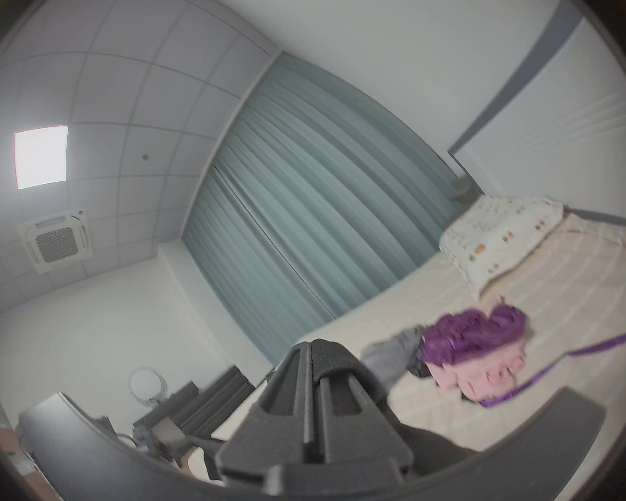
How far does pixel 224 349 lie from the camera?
2337mm

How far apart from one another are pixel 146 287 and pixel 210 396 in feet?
6.575

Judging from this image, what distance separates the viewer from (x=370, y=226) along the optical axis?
1523 millimetres

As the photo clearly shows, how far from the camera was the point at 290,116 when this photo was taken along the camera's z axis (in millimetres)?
1565

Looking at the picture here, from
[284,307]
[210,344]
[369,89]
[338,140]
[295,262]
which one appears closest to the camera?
[369,89]

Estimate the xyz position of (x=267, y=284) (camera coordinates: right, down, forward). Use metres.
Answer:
(-0.556, 0.417, 2.188)

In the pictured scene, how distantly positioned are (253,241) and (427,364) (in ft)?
6.741

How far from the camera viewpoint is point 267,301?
2.274 m

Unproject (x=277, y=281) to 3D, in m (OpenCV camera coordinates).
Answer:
(-0.416, 0.365, 2.107)

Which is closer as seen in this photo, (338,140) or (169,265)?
(338,140)

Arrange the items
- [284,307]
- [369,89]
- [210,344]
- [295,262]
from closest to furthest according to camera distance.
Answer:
[369,89] < [295,262] < [284,307] < [210,344]

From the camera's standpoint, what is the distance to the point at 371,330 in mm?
893

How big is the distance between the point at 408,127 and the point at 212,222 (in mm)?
2598

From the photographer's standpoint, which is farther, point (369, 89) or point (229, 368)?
point (229, 368)

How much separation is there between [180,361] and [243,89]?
3702mm

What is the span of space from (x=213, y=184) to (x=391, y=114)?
2.261 m

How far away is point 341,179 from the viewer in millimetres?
1529

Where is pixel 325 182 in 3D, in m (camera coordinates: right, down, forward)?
(0.112, -0.611, 1.596)

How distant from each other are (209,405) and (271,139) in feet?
10.853

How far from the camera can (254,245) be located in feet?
6.994

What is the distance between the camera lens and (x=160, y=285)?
8.187 ft

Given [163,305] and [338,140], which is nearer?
[338,140]

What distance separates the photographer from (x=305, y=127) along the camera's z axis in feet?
5.048
